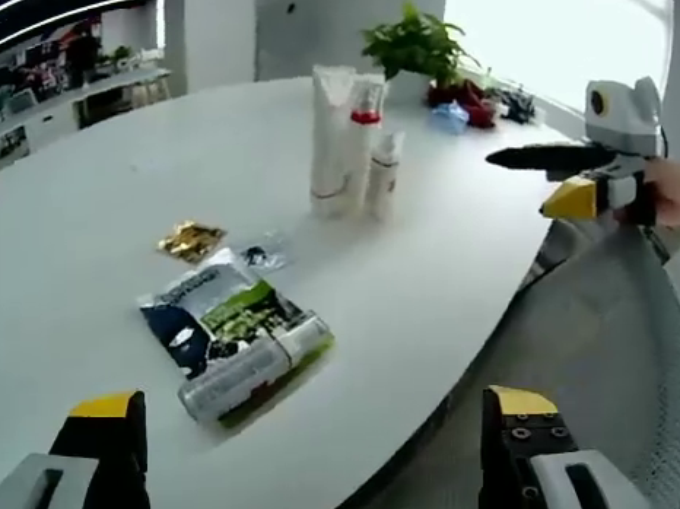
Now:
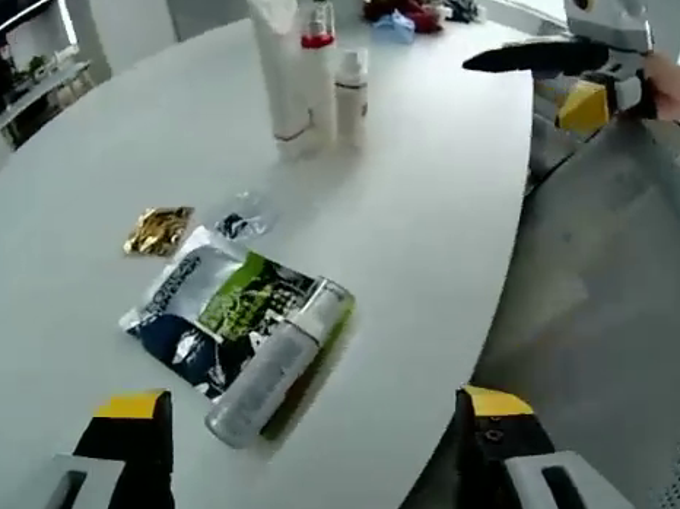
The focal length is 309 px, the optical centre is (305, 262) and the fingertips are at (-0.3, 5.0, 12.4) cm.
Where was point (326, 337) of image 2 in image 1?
[300, 358]
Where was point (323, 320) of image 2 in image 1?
[301, 343]
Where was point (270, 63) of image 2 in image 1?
[320, 128]
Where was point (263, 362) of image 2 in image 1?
[241, 361]
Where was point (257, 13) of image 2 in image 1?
[318, 82]
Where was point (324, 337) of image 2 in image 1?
[298, 357]
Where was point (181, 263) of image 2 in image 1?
[202, 271]
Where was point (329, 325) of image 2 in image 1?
[305, 349]
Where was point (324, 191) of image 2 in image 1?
[339, 248]
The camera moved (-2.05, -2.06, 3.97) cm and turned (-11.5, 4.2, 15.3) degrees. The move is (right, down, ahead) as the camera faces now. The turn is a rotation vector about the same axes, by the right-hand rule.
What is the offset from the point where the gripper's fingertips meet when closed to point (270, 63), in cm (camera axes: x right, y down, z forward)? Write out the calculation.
In image 1: (320, 128)
Lens distortion: too large to triangulate
Depth ≈ 23.0 cm
Right of the camera ≈ -3.0 cm
Down from the camera ≈ -17.6 cm
Offset = (right, down, depth) − fingertips = (-3.0, -17.6, 23.0) − (-0.3, 5.0, 12.4) = (-2.7, -22.6, 10.6) cm
Would closing now pinch that exact spot? no
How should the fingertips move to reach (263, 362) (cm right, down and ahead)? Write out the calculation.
In image 1: (241, 361)
Lens distortion: small
Corrected for the turn = (241, 361) rotated by (11.5, -4.2, -15.3) degrees = (240, 313)
Parallax in y = 313 − 362 = -49 px
Pixels from centre = 313 − 262 = 51 px
Depth = (focal length × move down − pixels from centre × move ahead) / parallax = (309 × (-2.06) − 51 × 3.97) / (-49) = (-636.54 − 202.47) / (-49) = -839.01 / (-49) = 17.1 cm
Right of the camera ≈ -2.4 cm
Down from the camera ≈ 5.8 cm
Offset = (right, down, depth) − fingertips = (-2.4, 5.8, 17.1) − (-0.3, 5.0, 12.4) = (-2.1, 0.8, 4.7) cm
Would closing now pinch that exact spot? no
